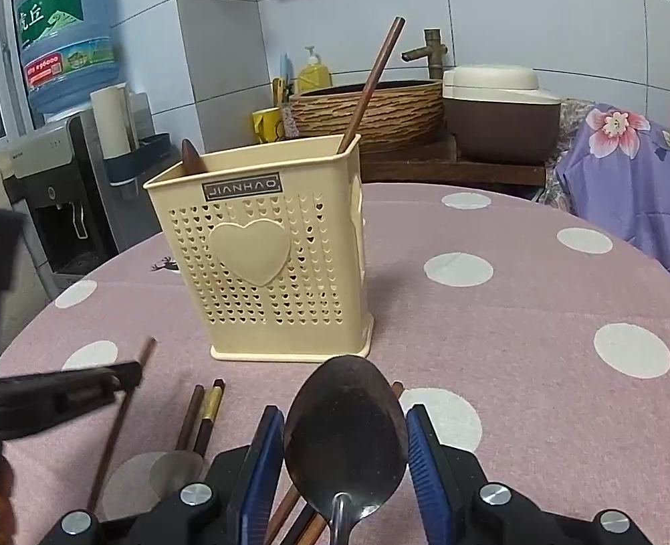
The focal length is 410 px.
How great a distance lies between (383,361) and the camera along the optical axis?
0.30 metres

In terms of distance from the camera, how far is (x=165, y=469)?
9.06 inches

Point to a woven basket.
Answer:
(378,112)

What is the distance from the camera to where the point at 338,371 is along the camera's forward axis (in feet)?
0.39

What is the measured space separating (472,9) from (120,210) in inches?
42.91

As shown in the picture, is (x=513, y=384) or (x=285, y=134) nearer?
(x=513, y=384)

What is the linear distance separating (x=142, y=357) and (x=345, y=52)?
1109 mm

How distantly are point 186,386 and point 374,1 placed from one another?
117.2 centimetres

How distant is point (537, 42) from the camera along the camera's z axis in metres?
0.93

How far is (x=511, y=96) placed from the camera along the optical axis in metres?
0.63

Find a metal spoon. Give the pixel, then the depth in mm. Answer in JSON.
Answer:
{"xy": [344, 436], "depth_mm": 103}

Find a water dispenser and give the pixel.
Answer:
(57, 195)

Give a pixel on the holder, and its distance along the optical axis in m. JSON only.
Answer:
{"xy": [271, 256], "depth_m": 0.267}

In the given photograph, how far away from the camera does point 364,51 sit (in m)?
1.11

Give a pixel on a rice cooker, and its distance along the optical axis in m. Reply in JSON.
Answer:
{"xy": [505, 115], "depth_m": 0.651}

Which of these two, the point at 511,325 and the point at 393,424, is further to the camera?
the point at 511,325

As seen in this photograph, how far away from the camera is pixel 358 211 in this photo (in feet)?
0.92

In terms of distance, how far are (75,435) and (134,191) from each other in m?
0.77

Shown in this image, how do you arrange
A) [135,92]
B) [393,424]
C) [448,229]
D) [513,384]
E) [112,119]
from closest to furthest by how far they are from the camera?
[393,424], [513,384], [448,229], [112,119], [135,92]

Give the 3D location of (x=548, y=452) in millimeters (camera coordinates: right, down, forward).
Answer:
(127, 104, 203)

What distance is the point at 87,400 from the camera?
0.497 ft

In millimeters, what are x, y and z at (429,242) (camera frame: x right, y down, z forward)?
(108, -35, 461)
